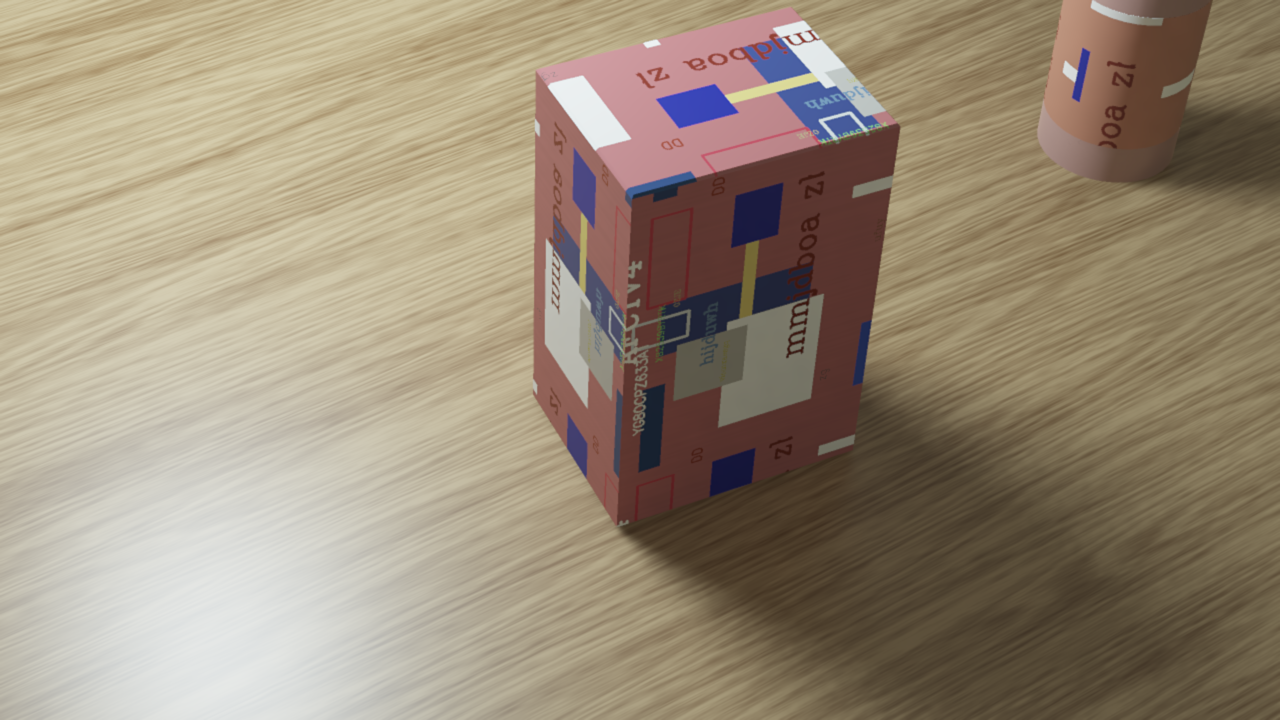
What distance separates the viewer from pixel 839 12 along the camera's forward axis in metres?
0.858

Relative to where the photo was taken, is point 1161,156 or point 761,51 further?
point 1161,156

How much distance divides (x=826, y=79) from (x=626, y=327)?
0.089 metres

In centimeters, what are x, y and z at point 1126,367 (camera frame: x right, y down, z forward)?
(15.8, 0.2, 71.5)

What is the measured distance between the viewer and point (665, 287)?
596 millimetres

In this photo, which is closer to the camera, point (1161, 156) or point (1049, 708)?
point (1049, 708)

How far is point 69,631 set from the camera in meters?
0.617

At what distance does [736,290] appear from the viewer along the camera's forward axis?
609mm

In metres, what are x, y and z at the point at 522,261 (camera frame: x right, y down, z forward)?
(-0.040, -0.033, 0.742)

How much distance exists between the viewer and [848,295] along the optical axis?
63.2 centimetres

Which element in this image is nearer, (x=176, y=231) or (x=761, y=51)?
(x=761, y=51)

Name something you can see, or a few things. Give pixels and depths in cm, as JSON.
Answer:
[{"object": "box", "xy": [705, 258], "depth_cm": 59.5}]

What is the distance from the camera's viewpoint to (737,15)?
0.854m

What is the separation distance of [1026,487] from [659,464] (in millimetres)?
117

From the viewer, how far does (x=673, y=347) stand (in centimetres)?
61.3

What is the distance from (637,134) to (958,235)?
0.206 metres

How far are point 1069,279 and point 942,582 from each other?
14.9 cm

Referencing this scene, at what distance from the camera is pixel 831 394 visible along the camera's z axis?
65.8 cm
